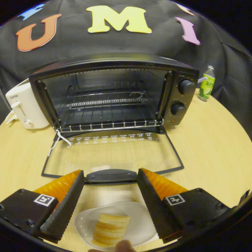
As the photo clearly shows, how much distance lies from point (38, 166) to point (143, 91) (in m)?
0.371

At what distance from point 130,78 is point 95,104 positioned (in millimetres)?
191

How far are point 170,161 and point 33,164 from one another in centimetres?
32.1

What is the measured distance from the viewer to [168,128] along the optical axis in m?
0.300

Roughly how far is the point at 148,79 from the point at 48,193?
1.114ft

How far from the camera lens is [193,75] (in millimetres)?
180

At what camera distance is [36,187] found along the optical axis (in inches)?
5.52

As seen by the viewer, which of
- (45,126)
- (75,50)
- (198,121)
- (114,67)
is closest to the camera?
(114,67)

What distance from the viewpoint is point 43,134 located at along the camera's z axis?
26.2 cm

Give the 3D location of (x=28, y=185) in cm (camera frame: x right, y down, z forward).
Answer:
(-20.6, 15.3, 13.7)

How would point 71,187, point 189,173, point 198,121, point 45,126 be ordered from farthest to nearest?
point 198,121
point 45,126
point 189,173
point 71,187

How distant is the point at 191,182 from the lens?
0.590ft

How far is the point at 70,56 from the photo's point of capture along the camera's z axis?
42.5 cm

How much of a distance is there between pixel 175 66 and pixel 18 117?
0.425 metres

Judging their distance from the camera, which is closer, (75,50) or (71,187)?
(71,187)

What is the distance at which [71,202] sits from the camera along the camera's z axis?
0.075 meters

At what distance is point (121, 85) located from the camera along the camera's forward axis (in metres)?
0.391

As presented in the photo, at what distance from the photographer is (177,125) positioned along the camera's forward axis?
31.1cm

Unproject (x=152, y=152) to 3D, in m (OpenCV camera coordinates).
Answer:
(0.060, 0.066, 0.242)

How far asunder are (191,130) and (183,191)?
0.267 m

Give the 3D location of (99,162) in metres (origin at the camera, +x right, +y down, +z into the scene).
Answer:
(-0.053, 0.086, 0.216)

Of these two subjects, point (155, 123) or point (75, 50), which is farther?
point (75, 50)

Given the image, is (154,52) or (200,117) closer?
(200,117)
